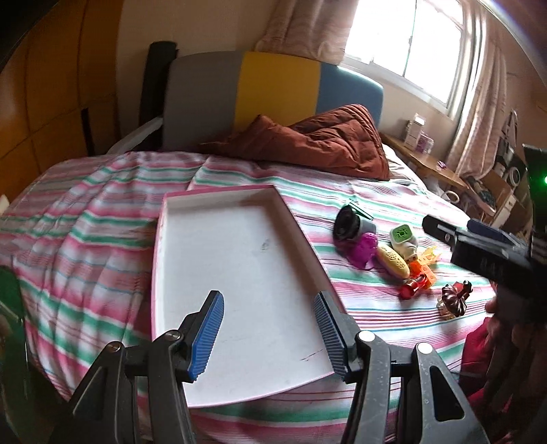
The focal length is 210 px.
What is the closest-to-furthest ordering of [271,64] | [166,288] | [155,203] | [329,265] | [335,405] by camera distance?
1. [335,405]
2. [166,288]
3. [329,265]
4. [155,203]
5. [271,64]

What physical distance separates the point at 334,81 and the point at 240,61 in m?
0.46

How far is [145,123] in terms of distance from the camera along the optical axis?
75.2 cm

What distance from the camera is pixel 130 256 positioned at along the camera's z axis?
24.5 centimetres

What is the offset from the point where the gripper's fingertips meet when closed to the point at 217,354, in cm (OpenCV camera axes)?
(-4.9, 7.7, 4.7)

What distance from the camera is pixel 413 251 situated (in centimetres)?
29.3

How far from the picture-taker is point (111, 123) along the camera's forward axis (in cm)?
91.7

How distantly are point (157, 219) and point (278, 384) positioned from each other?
287 millimetres

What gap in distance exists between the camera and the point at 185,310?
0.671 ft

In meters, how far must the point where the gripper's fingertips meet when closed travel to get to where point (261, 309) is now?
0.10

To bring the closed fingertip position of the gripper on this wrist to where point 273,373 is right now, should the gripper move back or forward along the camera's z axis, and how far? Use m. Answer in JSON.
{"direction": "forward", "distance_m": 0.040}

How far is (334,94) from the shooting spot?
80.1 centimetres

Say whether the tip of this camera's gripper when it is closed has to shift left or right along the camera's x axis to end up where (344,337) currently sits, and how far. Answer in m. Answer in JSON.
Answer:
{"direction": "right", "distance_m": 0.031}

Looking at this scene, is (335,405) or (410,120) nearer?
(335,405)

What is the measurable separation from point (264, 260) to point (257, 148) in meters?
0.29

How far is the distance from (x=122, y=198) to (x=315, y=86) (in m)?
0.93

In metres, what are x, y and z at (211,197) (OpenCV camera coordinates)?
(-0.093, -0.067, 0.328)

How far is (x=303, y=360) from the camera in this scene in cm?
18.2

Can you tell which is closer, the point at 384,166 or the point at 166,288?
the point at 166,288

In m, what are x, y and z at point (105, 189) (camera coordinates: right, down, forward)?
(-0.347, -0.104, 0.340)

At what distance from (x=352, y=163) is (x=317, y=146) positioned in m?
0.11

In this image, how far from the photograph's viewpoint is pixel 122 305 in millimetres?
192

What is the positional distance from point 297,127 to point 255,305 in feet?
2.16

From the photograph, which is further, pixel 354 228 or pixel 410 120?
pixel 410 120

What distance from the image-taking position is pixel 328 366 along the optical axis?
17.8 centimetres

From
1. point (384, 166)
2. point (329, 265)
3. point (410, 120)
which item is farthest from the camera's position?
point (410, 120)

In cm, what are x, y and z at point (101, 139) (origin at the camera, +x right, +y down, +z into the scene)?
(-101.6, -59.8, 86.2)
